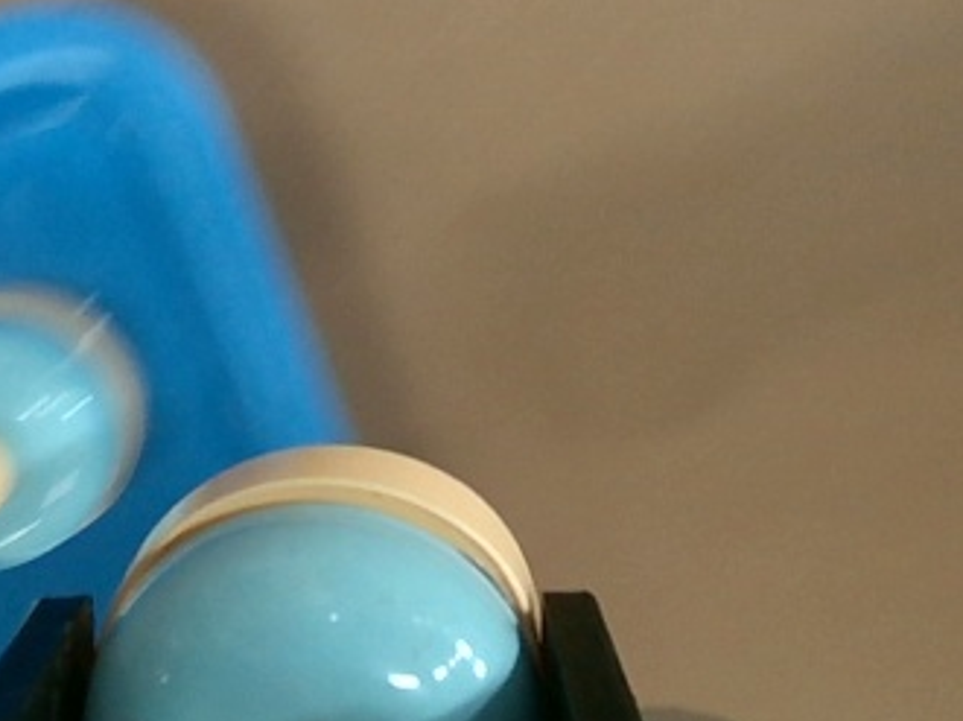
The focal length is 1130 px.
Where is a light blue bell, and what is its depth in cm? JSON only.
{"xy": [313, 678], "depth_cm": 12.5}
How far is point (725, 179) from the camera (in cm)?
28.0
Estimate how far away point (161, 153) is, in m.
0.24
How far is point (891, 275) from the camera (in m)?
0.29
